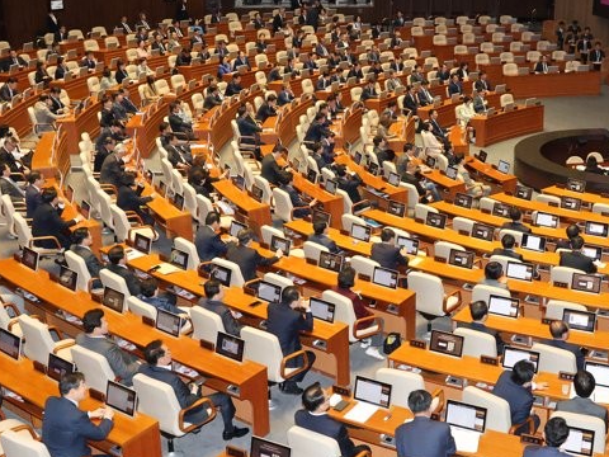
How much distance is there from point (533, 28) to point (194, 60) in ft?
47.8

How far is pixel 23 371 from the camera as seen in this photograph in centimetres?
910

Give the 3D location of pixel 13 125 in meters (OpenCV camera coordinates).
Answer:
(-6.18, -2.21, 20.20)

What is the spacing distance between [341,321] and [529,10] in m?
29.2

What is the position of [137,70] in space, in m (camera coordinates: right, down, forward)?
(-4.35, -4.16, 24.61)

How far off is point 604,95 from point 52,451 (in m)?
24.2

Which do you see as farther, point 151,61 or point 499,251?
point 151,61

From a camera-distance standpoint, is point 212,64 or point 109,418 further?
point 212,64

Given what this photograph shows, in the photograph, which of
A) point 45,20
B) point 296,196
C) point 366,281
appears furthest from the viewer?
point 45,20

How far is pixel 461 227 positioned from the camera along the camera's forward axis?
549 inches

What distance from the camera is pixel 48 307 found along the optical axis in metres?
11.2

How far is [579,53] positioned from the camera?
29.6 meters

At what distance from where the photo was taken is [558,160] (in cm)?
2105

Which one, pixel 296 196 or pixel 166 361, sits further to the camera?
pixel 296 196

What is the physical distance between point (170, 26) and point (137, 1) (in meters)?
2.41

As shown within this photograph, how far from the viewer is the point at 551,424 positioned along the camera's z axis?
22.2 ft

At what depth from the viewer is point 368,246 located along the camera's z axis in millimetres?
12790

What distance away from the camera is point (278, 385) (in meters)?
10.3

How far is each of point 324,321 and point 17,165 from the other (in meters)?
7.88

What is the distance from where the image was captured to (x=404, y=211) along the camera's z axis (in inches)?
593

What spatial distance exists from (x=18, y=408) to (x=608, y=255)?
8.44 m

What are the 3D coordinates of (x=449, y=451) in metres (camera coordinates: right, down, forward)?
(1.18, 1.80, 7.23)

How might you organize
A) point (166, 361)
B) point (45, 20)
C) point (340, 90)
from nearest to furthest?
point (166, 361) → point (340, 90) → point (45, 20)
